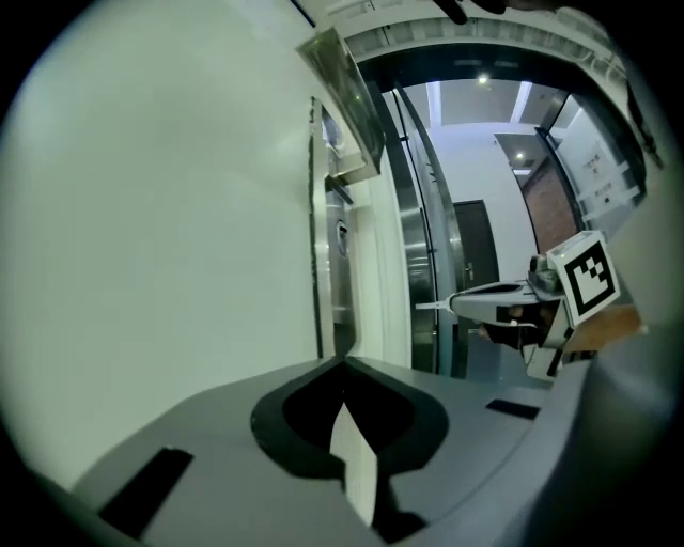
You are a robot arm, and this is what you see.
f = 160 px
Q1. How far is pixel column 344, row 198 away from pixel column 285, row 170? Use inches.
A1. Roughly 2.9 in.

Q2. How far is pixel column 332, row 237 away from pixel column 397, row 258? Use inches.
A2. Roughly 5.5 in.

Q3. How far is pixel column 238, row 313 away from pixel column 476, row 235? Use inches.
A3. Roughly 129.9 in.

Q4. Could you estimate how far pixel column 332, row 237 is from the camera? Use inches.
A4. Roughly 5.4 in.

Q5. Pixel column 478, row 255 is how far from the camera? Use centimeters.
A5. Roughly 222.0 cm.

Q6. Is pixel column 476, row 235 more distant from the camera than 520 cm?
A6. Nope.

